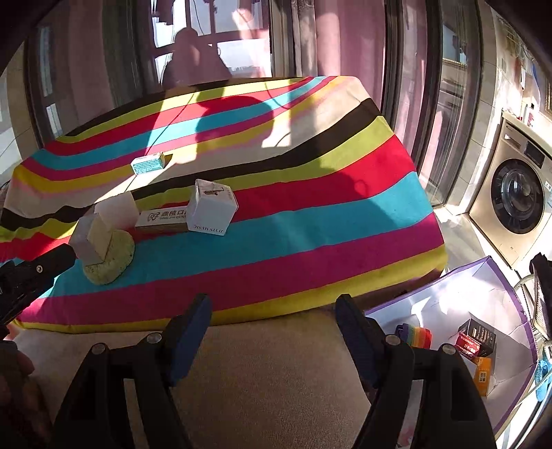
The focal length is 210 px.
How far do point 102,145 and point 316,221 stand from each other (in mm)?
565

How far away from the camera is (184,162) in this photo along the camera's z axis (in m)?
0.360

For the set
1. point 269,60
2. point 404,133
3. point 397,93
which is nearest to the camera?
point 269,60

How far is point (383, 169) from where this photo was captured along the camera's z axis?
257 millimetres

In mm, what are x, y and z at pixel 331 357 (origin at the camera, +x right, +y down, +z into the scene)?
(44, 86, 133)

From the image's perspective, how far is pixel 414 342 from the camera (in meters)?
0.218

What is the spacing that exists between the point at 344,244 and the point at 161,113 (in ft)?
1.747

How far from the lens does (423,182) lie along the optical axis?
1064mm

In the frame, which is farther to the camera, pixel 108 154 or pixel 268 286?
pixel 108 154

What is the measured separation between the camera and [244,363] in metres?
0.123

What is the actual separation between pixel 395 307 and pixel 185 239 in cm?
24.9

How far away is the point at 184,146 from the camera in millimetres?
394

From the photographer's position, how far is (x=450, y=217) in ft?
3.577

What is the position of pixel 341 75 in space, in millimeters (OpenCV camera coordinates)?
(282, -664, 635)

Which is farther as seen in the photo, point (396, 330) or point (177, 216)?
point (396, 330)

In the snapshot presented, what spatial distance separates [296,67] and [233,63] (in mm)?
237

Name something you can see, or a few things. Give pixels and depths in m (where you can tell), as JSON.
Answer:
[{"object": "purple-edged open box", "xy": [500, 276]}, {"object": "black-red box", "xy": [476, 339]}, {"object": "sponge", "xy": [110, 257], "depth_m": 0.181}, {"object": "orange box", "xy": [481, 375]}, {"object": "washing machine", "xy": [517, 192]}]

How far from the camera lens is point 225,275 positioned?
0.181 metres
